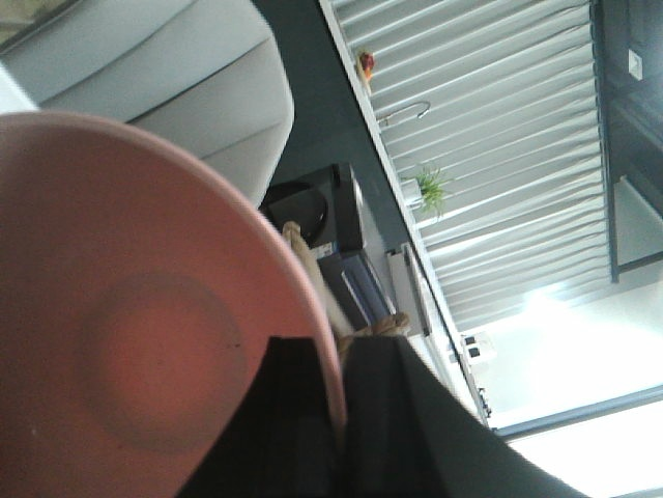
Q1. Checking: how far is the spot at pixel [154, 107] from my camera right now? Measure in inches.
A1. 39.5 inches from the camera.

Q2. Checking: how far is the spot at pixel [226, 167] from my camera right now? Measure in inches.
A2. 40.9 inches from the camera.

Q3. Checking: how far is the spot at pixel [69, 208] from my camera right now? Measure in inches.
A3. 5.8 inches from the camera.

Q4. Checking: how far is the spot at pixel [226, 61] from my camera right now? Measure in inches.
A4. 39.5 inches from the camera.

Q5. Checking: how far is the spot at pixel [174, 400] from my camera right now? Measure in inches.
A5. 6.6 inches from the camera.

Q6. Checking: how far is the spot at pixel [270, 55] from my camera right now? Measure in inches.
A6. 40.7 inches from the camera.

